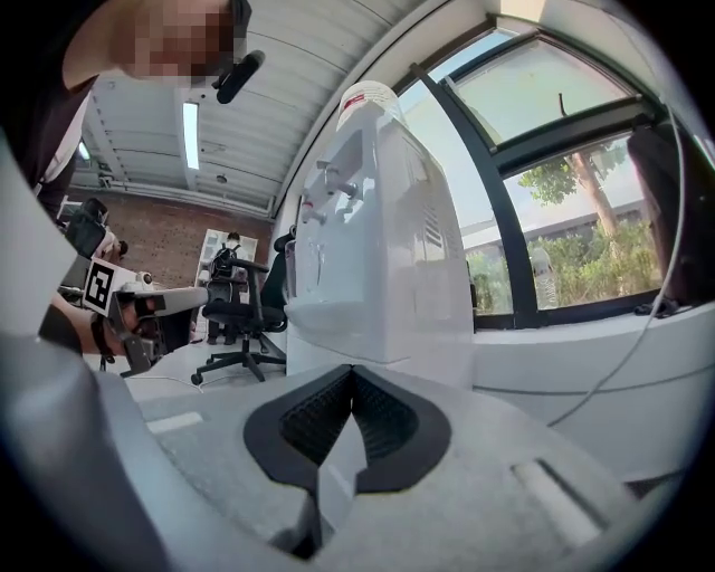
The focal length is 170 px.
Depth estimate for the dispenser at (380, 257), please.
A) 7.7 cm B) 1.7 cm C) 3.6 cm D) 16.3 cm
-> D
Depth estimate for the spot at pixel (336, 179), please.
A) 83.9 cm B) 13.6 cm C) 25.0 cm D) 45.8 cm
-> C
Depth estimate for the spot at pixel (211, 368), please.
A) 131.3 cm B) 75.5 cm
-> B
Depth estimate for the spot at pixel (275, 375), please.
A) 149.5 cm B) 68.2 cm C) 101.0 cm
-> C
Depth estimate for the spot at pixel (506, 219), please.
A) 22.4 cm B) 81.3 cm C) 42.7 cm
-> C
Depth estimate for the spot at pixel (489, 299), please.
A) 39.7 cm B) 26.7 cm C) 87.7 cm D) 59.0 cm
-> D
